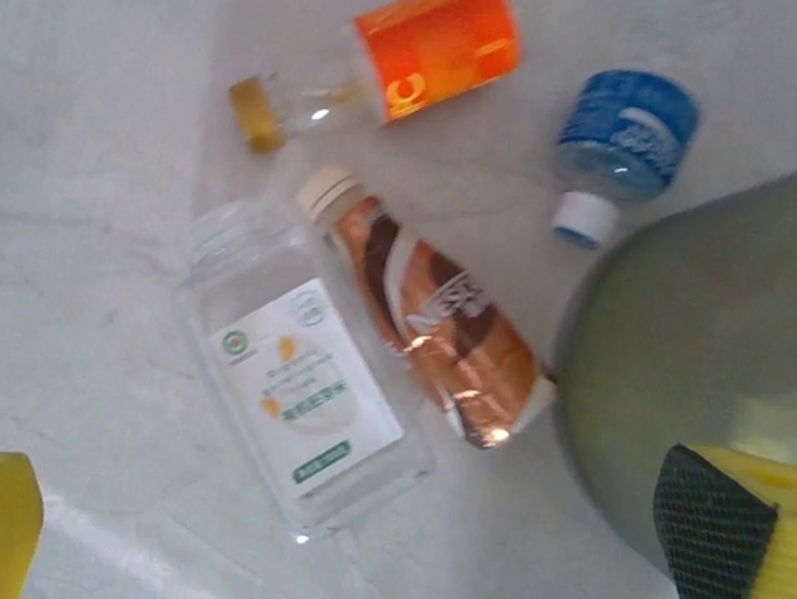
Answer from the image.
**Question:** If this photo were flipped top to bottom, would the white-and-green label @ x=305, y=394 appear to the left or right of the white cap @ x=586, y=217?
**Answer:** left

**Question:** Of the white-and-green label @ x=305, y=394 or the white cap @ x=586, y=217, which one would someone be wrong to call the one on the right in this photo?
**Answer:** the white-and-green label

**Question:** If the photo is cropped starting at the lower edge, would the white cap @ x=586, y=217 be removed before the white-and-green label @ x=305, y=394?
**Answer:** no

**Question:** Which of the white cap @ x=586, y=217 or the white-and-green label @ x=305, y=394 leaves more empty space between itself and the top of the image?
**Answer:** the white-and-green label

